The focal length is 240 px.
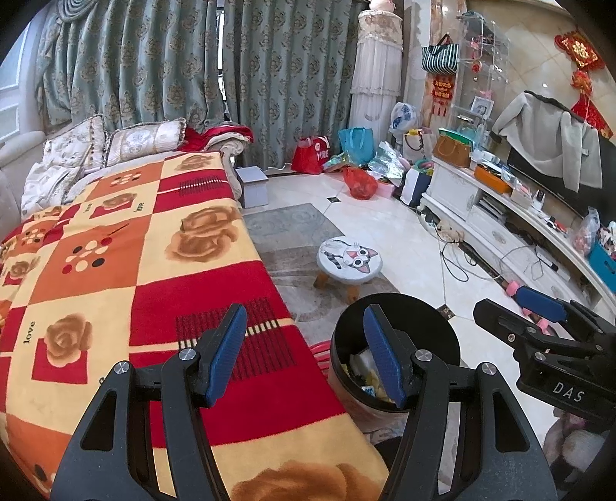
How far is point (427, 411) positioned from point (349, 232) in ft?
4.495

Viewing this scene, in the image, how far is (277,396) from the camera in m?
0.225

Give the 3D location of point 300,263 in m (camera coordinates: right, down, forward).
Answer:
(-0.022, 0.055, 1.133)

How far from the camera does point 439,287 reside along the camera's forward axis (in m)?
1.064

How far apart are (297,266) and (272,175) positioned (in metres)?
1.223

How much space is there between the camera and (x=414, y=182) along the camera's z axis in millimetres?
1648

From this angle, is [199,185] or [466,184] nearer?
[199,185]

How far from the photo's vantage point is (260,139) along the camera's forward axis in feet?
6.493

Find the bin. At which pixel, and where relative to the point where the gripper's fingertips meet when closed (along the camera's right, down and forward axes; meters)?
(424, 320), offset (0.209, 0.084, 0.236)

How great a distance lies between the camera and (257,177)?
4.928ft

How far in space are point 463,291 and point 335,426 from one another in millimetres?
1166

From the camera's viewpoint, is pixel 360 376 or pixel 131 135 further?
pixel 131 135

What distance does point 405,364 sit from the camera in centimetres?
7.2

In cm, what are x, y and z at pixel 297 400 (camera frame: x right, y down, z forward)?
(-0.8, 16.2, 22.3)

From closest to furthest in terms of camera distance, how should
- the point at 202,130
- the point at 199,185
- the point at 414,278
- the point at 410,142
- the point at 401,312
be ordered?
the point at 401,312 → the point at 199,185 → the point at 414,278 → the point at 202,130 → the point at 410,142

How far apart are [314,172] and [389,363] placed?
7.196ft

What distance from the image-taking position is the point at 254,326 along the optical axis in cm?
29.8

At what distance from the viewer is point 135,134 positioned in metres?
1.208
